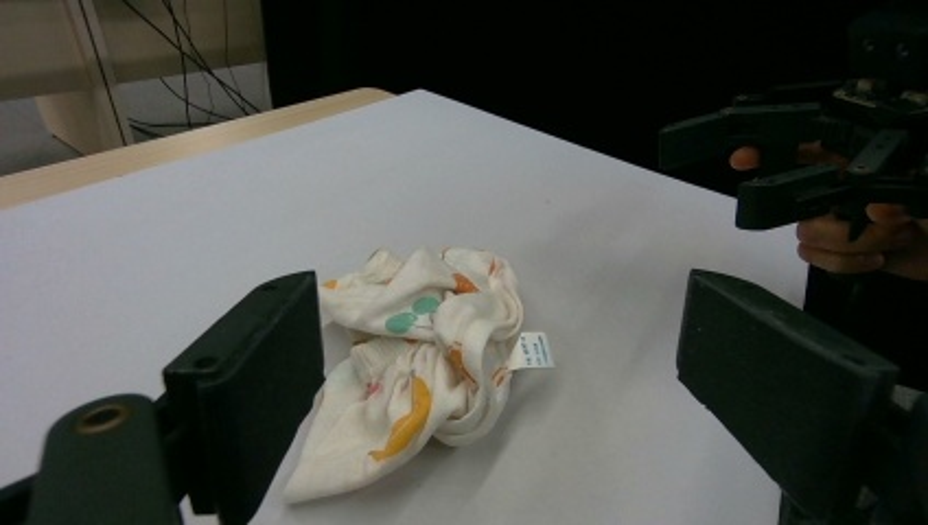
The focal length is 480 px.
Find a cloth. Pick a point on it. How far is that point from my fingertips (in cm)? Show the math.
Where the fingertips would meet: at (504, 294), depth: about 11.4 cm
Cloth: at (423, 362), depth: about 22.6 cm
Ahead = object depth - fingertip depth = 22.6 - 11.4 = 11.2 cm
Right of the fingertips: about -2.9 cm
Down from the fingertips: about 4.0 cm
Straight-line distance = sqrt(ahead^2 + right^2 + down^2) = sqrt(11.2^2 + (-2.9)^2 + 4.0^2) = 12.2 cm
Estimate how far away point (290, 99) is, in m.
1.452
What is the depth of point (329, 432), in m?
0.226
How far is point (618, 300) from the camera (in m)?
0.350
